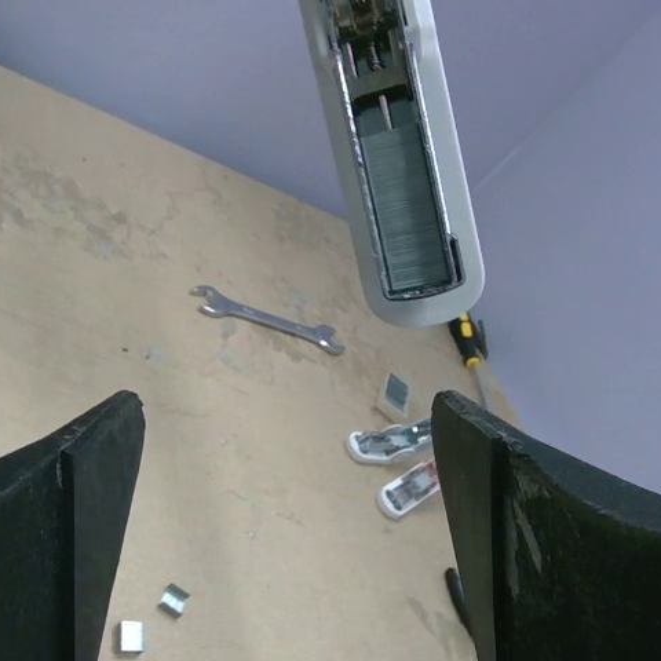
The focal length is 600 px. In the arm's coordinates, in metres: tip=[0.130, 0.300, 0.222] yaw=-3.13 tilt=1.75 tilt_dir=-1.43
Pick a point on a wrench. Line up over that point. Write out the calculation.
Wrench: at (219, 306)
Spot straight below the gripper: (286, 401)
Gap right in the image ≈ 0.063 m (measured in the arm's xy plane; from this camera angle, the point appears left of the landing spot)
Gap up in the image ≈ 0.327 m
Image right, in the arm's axes = (cos(yaw), sin(yaw)) = (cos(-3.13), sin(-3.13)) = (-1.000, -0.012)
Image up, in the arm's axes = (-sin(yaw), cos(yaw)) = (0.012, -1.000)
Move = gap right * image right + gap up * image up = 0.063 * (-1.000, -0.012) + 0.327 * (0.012, -1.000) = (-0.059, -0.328) m
New position = tip + move = (0.130, 0.300) + (-0.059, -0.328) = (0.071, -0.028) m
Length of the move = sqrt((-0.059)^2 + (-0.328)^2) = 0.333 m
Lined up before the move (within 0.02 m)? 0.333 >= 0.02, so no
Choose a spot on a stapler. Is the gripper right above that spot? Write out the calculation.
Stapler: at (369, 35)
Spot straight below the gripper: (286, 401)
Gap right in the image ≈ -0.030 m (measured in the arm's xy plane; from this camera angle, the point appears right of the landing spot)
Gap up in the image ≈ 0.028 m
Image right, in the arm's axes = (cos(yaw), sin(yaw)) = (cos(-3.13), sin(-3.13)) = (-1.000, -0.012)
Image up, in the arm's axes = (-sin(yaw), cos(yaw)) = (0.012, -1.000)
Move = gap right * image right + gap up * image up = -0.030 * (-1.000, -0.012) + 0.028 * (0.012, -1.000) = (0.030, -0.028) m
New position = tip + move = (0.130, 0.300) + (0.030, -0.028) = (0.160, 0.272) m
Length of the move = sqrt(0.030^2 + (-0.028)^2) = 0.041 m
Lined up (within 0.02 m)? 0.041 >= 0.02, so no
